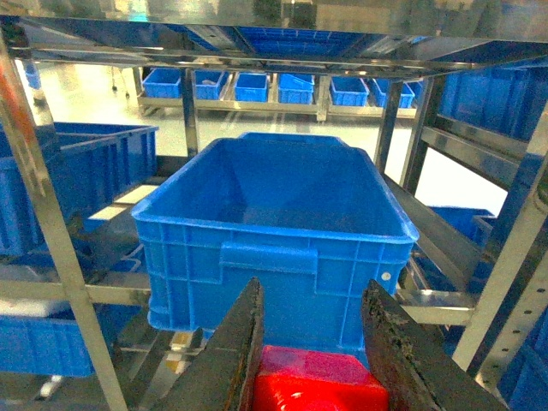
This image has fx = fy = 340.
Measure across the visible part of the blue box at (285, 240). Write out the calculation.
Actual size ≈ 30.2 cm
Edge pixels: (135, 219), (407, 257)
Size in the image = √((407 − 135)² + (257 − 219)²) = 275 px
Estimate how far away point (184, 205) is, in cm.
53.1
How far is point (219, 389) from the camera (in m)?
0.061
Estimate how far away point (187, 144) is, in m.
1.212
